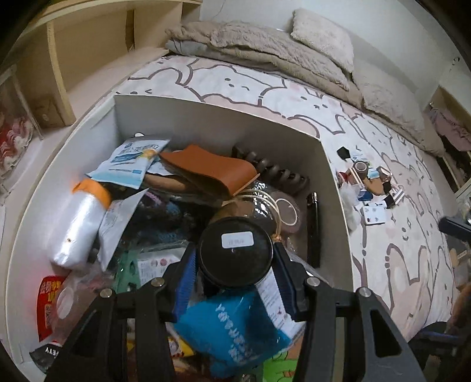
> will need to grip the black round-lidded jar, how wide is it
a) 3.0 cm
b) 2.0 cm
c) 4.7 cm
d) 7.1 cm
c
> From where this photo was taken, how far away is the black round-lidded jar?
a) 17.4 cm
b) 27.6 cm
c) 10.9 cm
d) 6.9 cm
c
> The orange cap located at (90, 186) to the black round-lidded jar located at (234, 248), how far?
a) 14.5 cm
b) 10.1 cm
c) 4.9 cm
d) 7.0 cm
a
